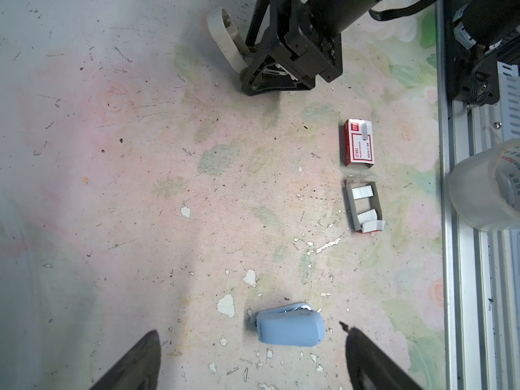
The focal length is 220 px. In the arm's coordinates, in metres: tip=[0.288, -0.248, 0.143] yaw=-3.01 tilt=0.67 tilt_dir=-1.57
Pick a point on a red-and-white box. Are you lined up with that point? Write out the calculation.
Red-and-white box: pixel (358, 129)
Where the gripper would land if lowered vertically: (236, 292)
Gap right in the image: about 0.144 m
Gap up in the image: about 0.172 m
Image right, in the arm's axes = (cos(yaw), sin(yaw)) = (cos(-3.01), sin(-3.01)) = (-0.991, -0.131)
Image up, in the arm's axes = (-sin(yaw), cos(yaw)) = (0.131, -0.991)
Move = gap right * image right + gap up * image up = 0.144 * (-0.991, -0.131) + 0.172 * (0.131, -0.991) = (-0.120, -0.189) m
New position = tip + move = (0.288, -0.248) + (-0.120, -0.189) = (0.168, -0.437) m
Length of the move = sqrt((-0.120)^2 + (-0.189)^2) = 0.224 m
Lined up (within 0.02 m)? 0.224 >= 0.02, so no
